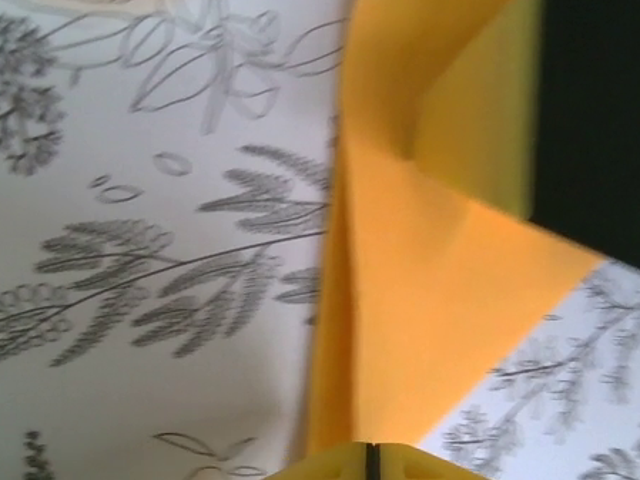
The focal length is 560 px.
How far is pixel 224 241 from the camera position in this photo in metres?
0.10

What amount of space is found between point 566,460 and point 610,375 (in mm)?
29

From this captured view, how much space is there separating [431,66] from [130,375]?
8.9 centimetres

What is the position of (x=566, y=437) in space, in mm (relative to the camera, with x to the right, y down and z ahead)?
(69, 55, 147)

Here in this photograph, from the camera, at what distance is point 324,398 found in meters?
0.11

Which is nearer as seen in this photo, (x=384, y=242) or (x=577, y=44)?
(x=577, y=44)

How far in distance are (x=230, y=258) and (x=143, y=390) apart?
0.03 metres

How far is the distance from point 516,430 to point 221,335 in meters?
0.08

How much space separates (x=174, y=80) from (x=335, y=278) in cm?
4.7

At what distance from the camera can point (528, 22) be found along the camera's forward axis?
0.08 m

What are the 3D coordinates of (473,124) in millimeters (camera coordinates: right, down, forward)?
(26, -19, 93)

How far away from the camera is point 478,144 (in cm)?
9.1

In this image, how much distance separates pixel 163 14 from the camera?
98mm

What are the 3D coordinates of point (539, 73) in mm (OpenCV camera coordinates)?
(32, -25, 81)

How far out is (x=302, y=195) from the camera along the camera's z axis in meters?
0.11

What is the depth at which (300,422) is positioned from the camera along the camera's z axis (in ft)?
0.36

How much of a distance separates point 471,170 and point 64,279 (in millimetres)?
68

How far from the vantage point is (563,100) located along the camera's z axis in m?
0.08

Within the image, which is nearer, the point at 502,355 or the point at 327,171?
the point at 327,171

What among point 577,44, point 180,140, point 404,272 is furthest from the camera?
point 404,272

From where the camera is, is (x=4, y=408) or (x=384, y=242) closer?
(x=4, y=408)

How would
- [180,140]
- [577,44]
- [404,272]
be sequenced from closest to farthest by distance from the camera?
[577,44] → [180,140] → [404,272]

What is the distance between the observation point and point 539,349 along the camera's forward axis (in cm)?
14.2
